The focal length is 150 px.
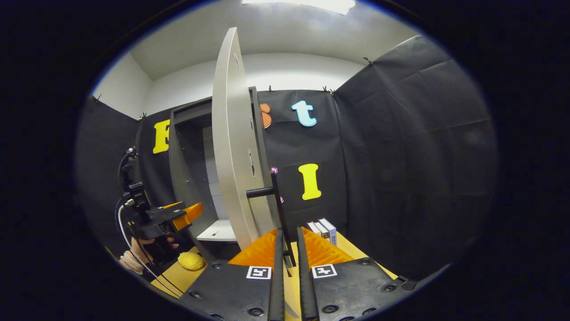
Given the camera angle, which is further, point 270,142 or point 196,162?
point 270,142

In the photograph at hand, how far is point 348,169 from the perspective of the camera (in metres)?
1.03

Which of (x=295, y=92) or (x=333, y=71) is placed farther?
(x=333, y=71)

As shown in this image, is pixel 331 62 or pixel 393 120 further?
pixel 331 62

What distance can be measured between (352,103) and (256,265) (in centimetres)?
115.2

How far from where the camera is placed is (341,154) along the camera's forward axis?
1.06 m

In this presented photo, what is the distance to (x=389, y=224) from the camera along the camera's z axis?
64.6cm

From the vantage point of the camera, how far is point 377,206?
0.77 m

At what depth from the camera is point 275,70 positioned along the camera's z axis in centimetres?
128.8

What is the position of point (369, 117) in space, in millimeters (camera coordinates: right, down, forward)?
(543, -348, 774)

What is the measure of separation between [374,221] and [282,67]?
75.58 inches

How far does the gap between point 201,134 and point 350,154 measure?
1037 mm

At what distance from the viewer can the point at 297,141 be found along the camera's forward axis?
1029 millimetres

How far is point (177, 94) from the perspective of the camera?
1090mm

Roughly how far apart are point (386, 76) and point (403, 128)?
37.3cm

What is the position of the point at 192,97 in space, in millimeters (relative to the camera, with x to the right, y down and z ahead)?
(-1001, -804, 1122)

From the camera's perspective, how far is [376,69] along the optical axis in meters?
0.58
